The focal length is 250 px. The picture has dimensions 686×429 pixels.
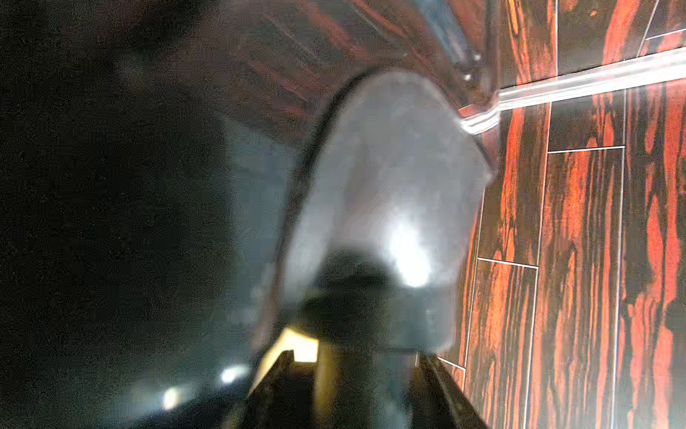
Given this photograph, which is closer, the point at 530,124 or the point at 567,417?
the point at 567,417

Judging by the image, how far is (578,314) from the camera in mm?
445

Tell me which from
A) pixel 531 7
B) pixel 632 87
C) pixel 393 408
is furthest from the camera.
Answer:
pixel 632 87

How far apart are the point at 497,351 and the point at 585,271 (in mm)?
221

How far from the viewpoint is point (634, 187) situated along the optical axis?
421 mm

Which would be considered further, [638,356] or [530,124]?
[530,124]

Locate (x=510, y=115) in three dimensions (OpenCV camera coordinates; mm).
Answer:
(376, -209, 548)

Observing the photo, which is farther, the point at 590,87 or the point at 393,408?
the point at 590,87

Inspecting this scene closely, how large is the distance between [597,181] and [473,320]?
0.346 meters

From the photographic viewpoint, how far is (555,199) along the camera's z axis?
1.601ft

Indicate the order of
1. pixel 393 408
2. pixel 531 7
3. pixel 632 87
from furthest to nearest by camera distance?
pixel 632 87
pixel 531 7
pixel 393 408

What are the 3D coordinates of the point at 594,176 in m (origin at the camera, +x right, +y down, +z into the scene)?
(0.471, -0.067, 0.454)

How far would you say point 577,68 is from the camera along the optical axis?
0.471m

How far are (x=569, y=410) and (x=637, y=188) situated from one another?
0.381m

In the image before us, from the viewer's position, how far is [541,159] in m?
0.510

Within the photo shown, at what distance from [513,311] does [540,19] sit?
497 mm

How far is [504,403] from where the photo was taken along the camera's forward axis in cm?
49.8

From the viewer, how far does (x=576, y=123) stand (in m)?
0.478

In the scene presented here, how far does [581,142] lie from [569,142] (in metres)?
0.018

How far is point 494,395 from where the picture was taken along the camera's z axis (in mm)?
509

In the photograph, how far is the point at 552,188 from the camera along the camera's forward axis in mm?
493

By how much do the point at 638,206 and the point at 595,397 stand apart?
0.313 metres

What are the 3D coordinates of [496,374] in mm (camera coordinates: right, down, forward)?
(319, 312, 514)
